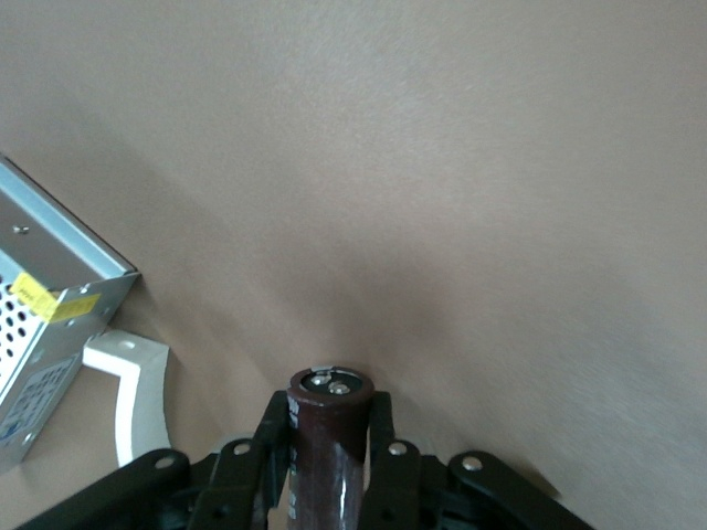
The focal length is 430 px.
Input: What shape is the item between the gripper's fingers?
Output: An upright cylinder.
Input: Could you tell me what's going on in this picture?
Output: A black gripper has a dark brown capacitor between its fingers above a plain beige surface, with a perforated metal box and a white angled piece to the left.
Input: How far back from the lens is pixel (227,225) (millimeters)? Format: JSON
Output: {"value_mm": 176}
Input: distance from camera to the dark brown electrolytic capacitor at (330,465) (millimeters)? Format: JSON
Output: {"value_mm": 142}
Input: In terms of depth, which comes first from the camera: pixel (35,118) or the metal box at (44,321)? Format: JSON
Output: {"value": "metal box at (44,321)"}
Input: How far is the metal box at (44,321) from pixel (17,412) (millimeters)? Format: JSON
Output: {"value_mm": 55}
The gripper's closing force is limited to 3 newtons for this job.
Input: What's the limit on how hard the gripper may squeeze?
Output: The closing force is limited to 3 newtons.
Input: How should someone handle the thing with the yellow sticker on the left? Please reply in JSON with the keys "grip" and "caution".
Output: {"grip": "hold it firmly by its flat outer sides", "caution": "watch for sharp metal edges and keep it unplugged"}
